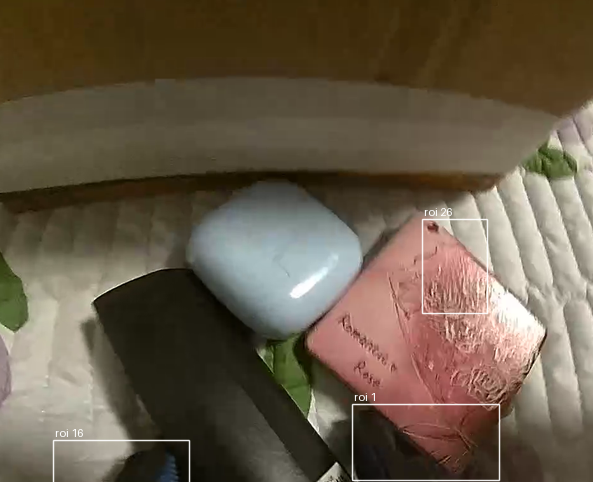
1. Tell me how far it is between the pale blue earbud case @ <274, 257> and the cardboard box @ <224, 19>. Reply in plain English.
About 7.0 centimetres apart.
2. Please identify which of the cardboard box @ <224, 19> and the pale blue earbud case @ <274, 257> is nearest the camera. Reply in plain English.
The cardboard box is nearer the lens.
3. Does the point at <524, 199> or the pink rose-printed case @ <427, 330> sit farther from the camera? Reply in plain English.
the point at <524, 199>
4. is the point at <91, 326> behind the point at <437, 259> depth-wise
no
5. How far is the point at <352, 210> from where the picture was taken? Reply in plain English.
Maybe 14.8 centimetres.
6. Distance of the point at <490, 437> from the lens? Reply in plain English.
11.2 centimetres or so.
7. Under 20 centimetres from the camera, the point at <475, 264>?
yes
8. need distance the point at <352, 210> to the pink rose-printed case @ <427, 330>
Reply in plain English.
It comes to 5.3 centimetres.
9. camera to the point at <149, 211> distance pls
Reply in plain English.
Roughly 13.7 centimetres from the viewpoint.
